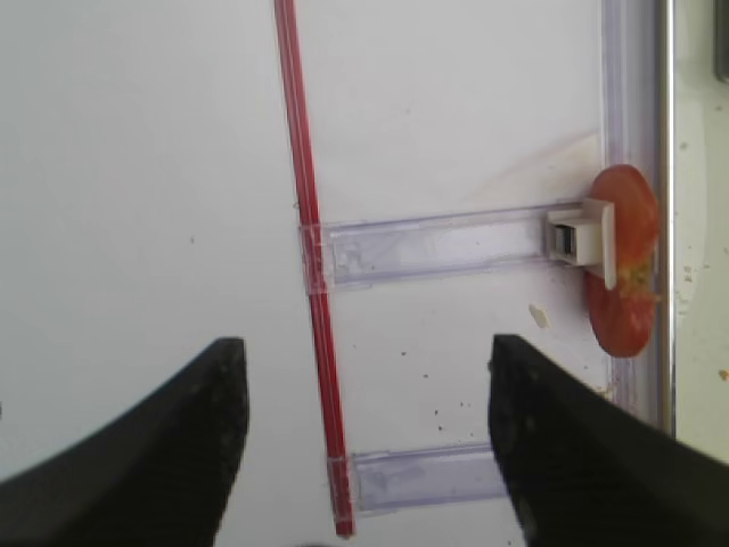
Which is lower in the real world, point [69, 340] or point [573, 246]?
point [69, 340]
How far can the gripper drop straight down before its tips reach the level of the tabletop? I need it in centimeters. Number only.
19.1
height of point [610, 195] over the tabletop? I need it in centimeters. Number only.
4.3
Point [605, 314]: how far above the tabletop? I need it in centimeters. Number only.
3.5
